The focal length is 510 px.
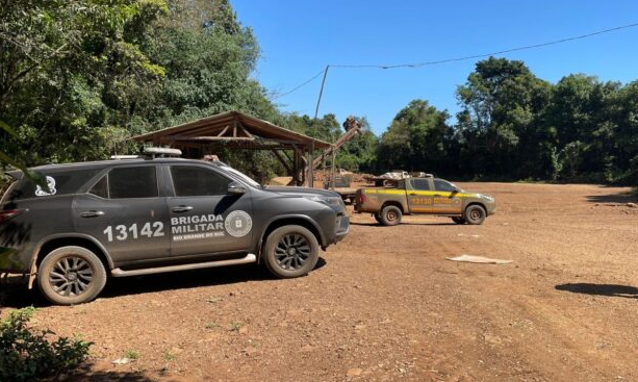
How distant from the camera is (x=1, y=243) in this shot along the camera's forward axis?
6.08 m

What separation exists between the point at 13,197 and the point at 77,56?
7.45 meters

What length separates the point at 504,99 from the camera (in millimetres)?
61938

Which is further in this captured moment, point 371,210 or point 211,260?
point 371,210

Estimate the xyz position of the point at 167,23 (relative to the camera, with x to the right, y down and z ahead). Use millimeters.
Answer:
(-5977, -6592, 20161)

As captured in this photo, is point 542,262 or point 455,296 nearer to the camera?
point 455,296

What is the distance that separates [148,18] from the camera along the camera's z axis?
16.5 metres

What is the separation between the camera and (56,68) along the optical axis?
12.6 metres

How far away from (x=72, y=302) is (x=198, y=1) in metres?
22.6

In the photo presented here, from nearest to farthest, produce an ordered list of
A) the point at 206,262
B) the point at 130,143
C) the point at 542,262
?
1. the point at 206,262
2. the point at 542,262
3. the point at 130,143

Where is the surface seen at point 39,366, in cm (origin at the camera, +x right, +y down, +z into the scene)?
(-209, 131, 383)

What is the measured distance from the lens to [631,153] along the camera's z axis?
48867 mm

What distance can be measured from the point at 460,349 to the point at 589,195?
103 feet

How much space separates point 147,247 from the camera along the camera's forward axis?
6730mm

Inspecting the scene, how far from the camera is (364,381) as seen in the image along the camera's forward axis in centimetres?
394

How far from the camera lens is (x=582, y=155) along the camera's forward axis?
5219cm

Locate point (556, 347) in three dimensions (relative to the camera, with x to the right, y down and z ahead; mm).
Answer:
(2126, 1399, 4585)

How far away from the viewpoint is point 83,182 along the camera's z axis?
667 centimetres

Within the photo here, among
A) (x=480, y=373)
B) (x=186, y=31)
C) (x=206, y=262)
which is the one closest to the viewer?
(x=480, y=373)

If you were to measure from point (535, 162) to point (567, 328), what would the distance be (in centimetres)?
5651

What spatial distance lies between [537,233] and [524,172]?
47.9m

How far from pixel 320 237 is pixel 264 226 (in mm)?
909

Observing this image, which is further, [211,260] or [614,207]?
[614,207]
